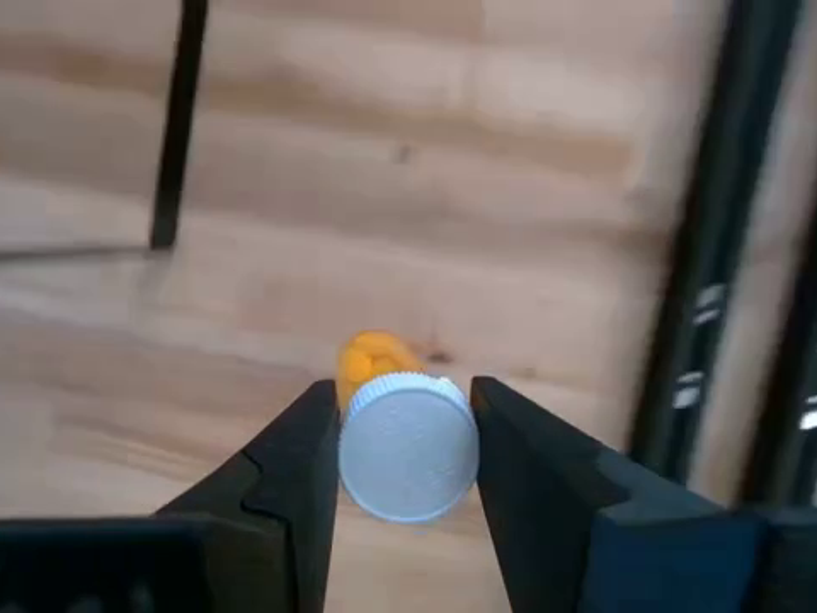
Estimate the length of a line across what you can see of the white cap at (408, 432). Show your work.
True span ~ 2.6 cm
Endpoints: (408, 373), (408, 523)
Span in pixels = 523 - 373 = 150 px
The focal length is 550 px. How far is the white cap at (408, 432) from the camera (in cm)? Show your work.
Depth = focal length * true span / span in pixels = 550 * 2.6 / 150 = 9.5 cm
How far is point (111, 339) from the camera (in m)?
0.251
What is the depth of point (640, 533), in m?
0.052
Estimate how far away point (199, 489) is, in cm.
6.5
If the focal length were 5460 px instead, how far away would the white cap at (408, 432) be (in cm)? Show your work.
Depth = focal length * true span / span in pixels = 5460 * 2.6 / 150 = 94.6 cm
